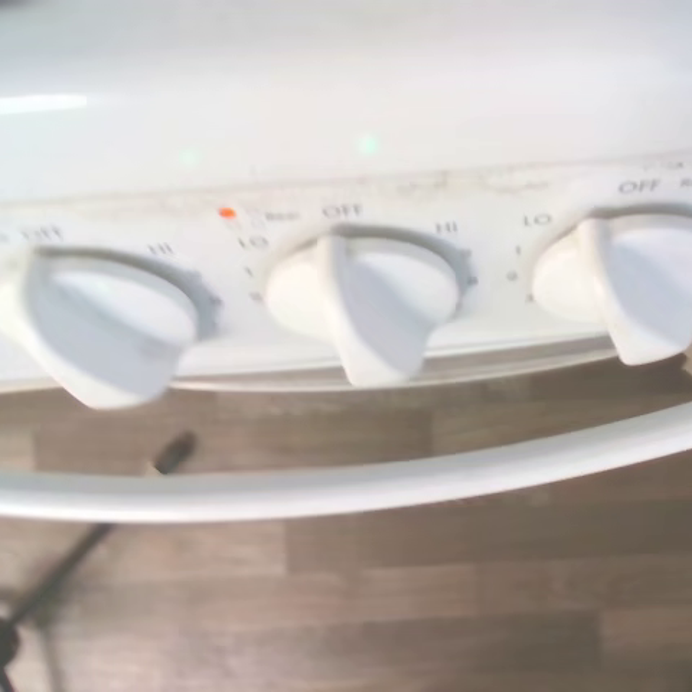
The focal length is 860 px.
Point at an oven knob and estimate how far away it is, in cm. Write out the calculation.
Position in the image: (101, 323)
Edge pixels: (4, 266), (173, 371)
Size in pixels = √((173 - 4)² + (371 - 266)²) = 199 px
True size ≈ 4.9 cm
Distance from the camera = focal length · true size / size in pixels = 860 · 4.9 / 199 = 21.2 cm
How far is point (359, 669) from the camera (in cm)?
111.0
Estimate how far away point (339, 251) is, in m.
0.20
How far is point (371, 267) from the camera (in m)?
0.21
